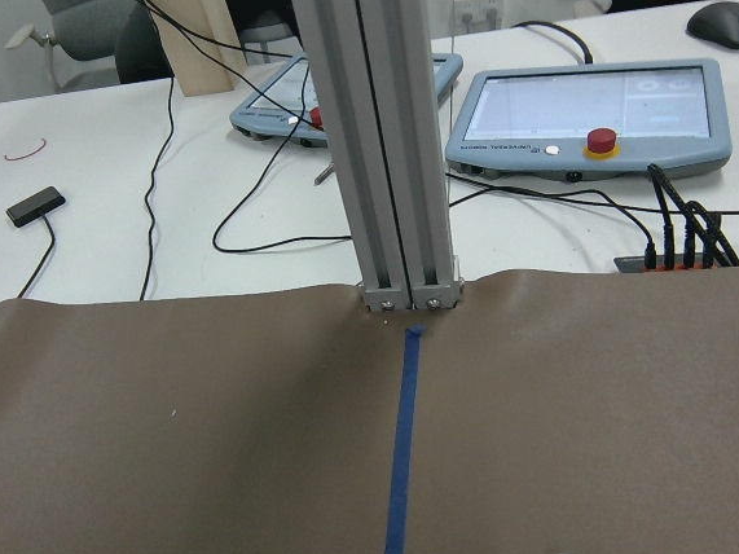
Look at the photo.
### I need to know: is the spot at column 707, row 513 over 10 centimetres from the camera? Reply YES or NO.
YES.

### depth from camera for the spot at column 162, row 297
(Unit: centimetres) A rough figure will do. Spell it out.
Sixty-seven centimetres.

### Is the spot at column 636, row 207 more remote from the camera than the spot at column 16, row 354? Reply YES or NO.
YES.

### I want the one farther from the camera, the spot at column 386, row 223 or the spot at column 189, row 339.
The spot at column 189, row 339.

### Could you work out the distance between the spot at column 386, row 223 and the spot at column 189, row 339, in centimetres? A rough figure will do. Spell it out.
Nineteen centimetres.

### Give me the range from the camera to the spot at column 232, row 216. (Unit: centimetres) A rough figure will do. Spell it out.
Seventy-five centimetres.

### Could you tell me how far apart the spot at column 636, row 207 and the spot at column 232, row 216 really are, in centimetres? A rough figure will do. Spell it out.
Forty-seven centimetres.

